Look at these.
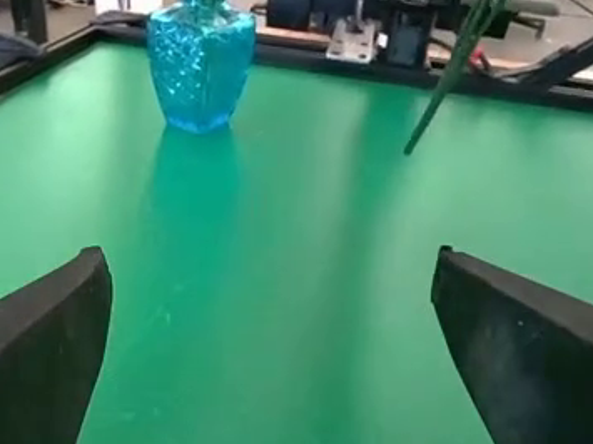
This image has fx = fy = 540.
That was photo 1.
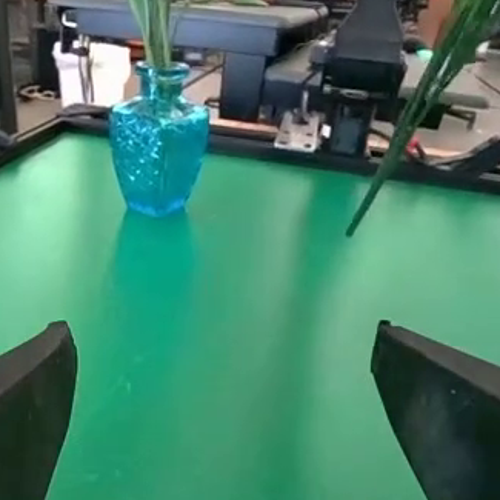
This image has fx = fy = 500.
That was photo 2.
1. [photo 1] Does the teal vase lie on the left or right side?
left
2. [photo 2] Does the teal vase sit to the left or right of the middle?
left
